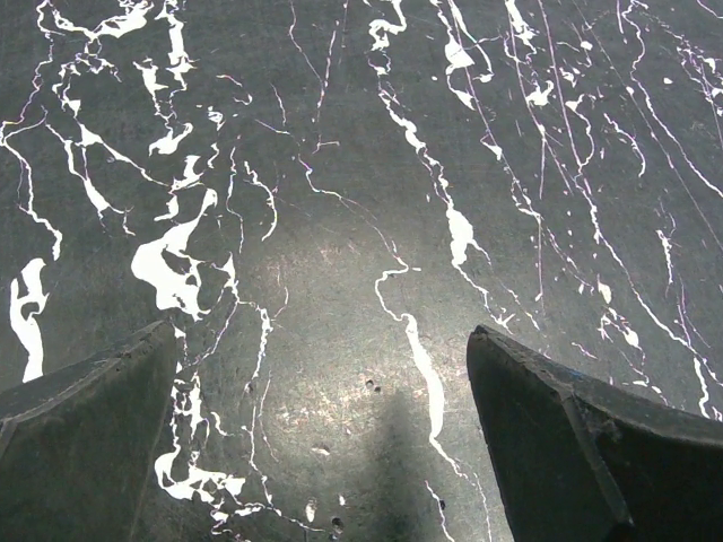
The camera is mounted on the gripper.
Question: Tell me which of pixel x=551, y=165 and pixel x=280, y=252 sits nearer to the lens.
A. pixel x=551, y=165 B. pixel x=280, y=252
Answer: B

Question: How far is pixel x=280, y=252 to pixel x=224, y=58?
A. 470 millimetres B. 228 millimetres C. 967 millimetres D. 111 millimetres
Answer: D

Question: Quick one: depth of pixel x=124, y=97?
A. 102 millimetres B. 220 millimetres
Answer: B

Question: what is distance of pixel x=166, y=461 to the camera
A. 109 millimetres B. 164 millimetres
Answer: B

